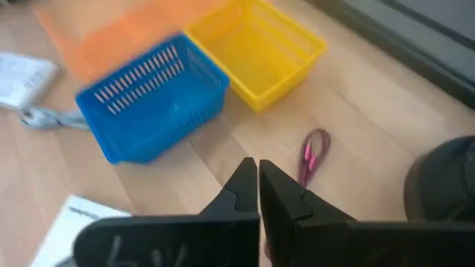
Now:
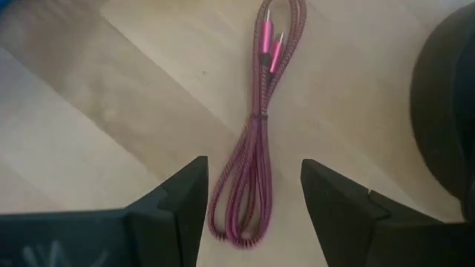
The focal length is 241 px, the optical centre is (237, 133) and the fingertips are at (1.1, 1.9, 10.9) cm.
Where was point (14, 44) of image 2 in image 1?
[194, 142]
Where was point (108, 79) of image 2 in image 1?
[228, 161]
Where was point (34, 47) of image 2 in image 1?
[201, 144]
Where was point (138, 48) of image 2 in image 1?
[244, 149]
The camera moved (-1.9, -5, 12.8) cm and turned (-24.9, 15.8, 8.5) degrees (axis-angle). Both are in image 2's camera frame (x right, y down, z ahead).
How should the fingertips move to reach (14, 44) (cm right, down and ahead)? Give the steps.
Match in image 1: (194, 142)
Lens distortion: small
Without the rotation = (194, 142) rotated by (24.9, -15.8, -8.5) degrees = (106, 40)
Shift in x = 106 - 14 = 92 px
Pixels from centre = 106 - 237 = -131 px
Depth = (focal length * move right - pixels from centre * move ahead) / shift = (241 * (-1.9) - (-131) * 12.8) / 92 = (-457.9 - (-1676.8)) / 92 = 1218.9 / 92 = 13.2 cm
Right of the camera = (x - centre x) * depth / focal length = (14 - 237) * 13.2 / 241 = -12.2 cm
Down from the camera = (y - centre y) * depth / focal length = (44 - 133) * 13.2 / 241 = -4.9 cm
Offset = (right, down, depth) - fingertips = (-12.2, -4.9, 13.2) - (1.1, 1.9, 10.9) = (-13.3, -6.8, 2.3) cm
Would the fingertips close on that exact spot? no
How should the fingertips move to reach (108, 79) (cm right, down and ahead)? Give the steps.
Match in image 1: (228, 161)
Lens distortion: small
Without the rotation = (228, 161) rotated by (24.9, -15.8, -8.5) degrees = (152, 58)
Shift in x = 152 - 108 = 44 px
Pixels from centre = 152 - 237 = -85 px
Depth = (focal length * move right - pixels from centre * move ahead) / shift = (241 * (-1.9) - (-85) * 12.8) / 44 = (-457.9 - (-1088)) / 44 = 630.1 / 44 = 14.3 cm
Right of the camera = (x - centre x) * depth / focal length = (108 - 237) * 14.3 / 241 = -7.7 cm
Down from the camera = (y - centre y) * depth / focal length = (79 - 133) * 14.3 / 241 = -3.2 cm
Offset = (right, down, depth) - fingertips = (-7.7, -3.2, 14.3) - (1.1, 1.9, 10.9) = (-8.8, -5.1, 3.4) cm
Would the fingertips close on that exact spot? no
